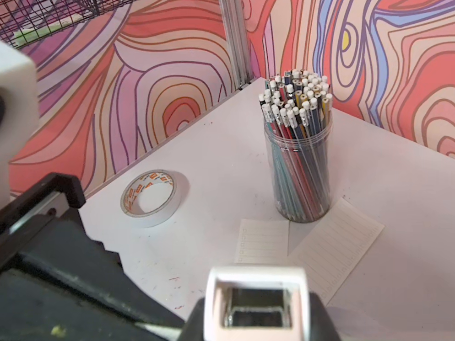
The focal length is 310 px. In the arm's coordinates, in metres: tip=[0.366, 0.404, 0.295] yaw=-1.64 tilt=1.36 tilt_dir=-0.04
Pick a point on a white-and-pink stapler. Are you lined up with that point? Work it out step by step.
White-and-pink stapler: pixel (257, 319)
Going straight down, the gripper lands at: (262, 312)
Error right in the image ≈ -0.001 m
Error up in the image ≈ -0.004 m
Image right, in the arm's axes = (cos(yaw), sin(yaw)) = (cos(-1.64), sin(-1.64)) = (-0.069, -0.998)
Image up, in the arm's axes = (-sin(yaw), cos(yaw)) = (0.998, -0.069)
Move = error right × image right + error up × image up = -0.001 × (-0.069, -0.998) + (-0.004) × (0.998, -0.069) = (-0.004, 0.001) m
Goal = tip + move = (0.366, 0.404) + (-0.004, 0.001) = (0.362, 0.405) m
Length of the move = √((-0.004)² + 0.001²) = 0.004 m
Lined up (within 0.02 m)? 0.004 < 0.02, so yes
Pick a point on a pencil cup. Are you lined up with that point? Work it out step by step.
Pencil cup: pixel (299, 152)
Going straight down, the gripper lands at: (262, 312)
Error right in the image ≈ 0.026 m
Error up in the image ≈ 0.227 m
Image right, in the arm's axes = (cos(yaw), sin(yaw)) = (cos(-1.64), sin(-1.64)) = (-0.069, -0.998)
Image up, in the arm's axes = (-sin(yaw), cos(yaw)) = (0.998, -0.069)
Move = error right × image right + error up × image up = 0.026 × (-0.069, -0.998) + 0.227 × (0.998, -0.069) = (0.225, -0.042) m
Goal = tip + move = (0.366, 0.404) + (0.225, -0.042) = (0.591, 0.362) m
Length of the move = √(0.225² + (-0.042)²) = 0.229 m
Lined up (within 0.02 m)? 0.229 ≥ 0.02, so no
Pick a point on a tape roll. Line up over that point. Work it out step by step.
Tape roll: pixel (149, 196)
Going straight down, the gripper lands at: (262, 312)
Error right in the image ≈ -0.213 m
Error up in the image ≈ 0.289 m
Image right, in the arm's axes = (cos(yaw), sin(yaw)) = (cos(-1.64), sin(-1.64)) = (-0.069, -0.998)
Image up, in the arm's axes = (-sin(yaw), cos(yaw)) = (0.998, -0.069)
Move = error right × image right + error up × image up = -0.213 × (-0.069, -0.998) + 0.289 × (0.998, -0.069) = (0.303, 0.193) m
Goal = tip + move = (0.366, 0.404) + (0.303, 0.193) = (0.669, 0.597) m
Length of the move = √(0.303² + 0.193²) = 0.359 m
Lined up already (within 0.02 m)? 0.359 ≥ 0.02, so no
